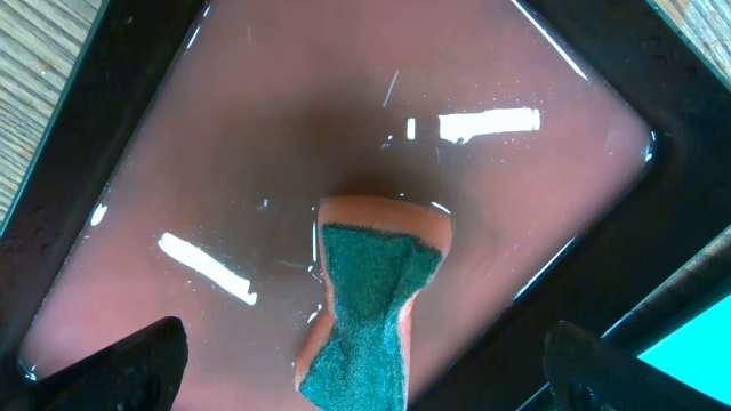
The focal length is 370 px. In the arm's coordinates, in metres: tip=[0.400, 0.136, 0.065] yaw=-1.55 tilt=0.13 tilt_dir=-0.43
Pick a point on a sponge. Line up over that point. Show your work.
Sponge: at (384, 240)
Spot straight below the gripper: (358, 261)
Offset right in the image ≈ 0.009 m
Offset up in the image ≈ 0.008 m
Image right, in the arm's axes = (cos(yaw), sin(yaw)) = (cos(-1.55), sin(-1.55)) = (0.021, -1.000)
Image up, in the arm's axes = (-sin(yaw), cos(yaw)) = (1.000, 0.021)
Move = offset right × image right + offset up × image up = 0.009 × (0.021, -1.000) + 0.008 × (1.000, 0.021) = (0.008, -0.009) m
Target = tip + move = (0.400, 0.136) + (0.008, -0.009) = (0.408, 0.127) m
Distance to move = √(0.008² + (-0.009)²) = 0.012 m
Already lined up (within 0.02 m)? 0.012 < 0.02, so yes
